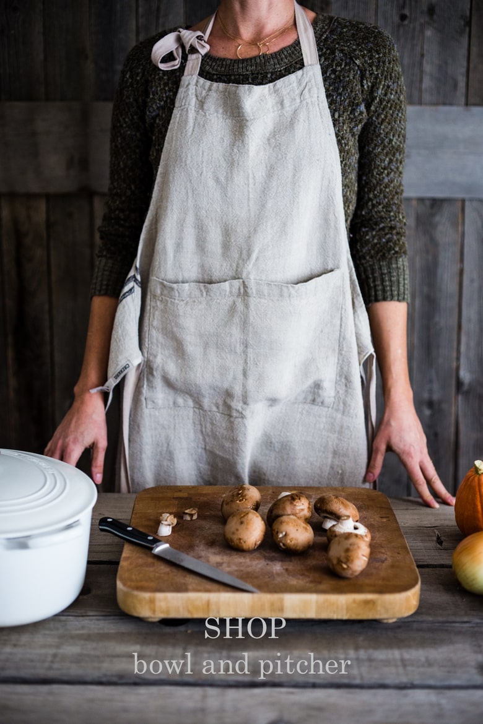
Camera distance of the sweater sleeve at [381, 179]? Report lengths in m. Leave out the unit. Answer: 1.606
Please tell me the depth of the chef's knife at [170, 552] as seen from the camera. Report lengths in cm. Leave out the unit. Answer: 124.2
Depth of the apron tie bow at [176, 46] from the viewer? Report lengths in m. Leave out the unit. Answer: 1.603
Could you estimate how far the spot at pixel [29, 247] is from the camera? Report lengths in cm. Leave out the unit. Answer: 208.6
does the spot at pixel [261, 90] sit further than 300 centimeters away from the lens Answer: No.
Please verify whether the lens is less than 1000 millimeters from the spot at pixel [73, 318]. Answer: No.
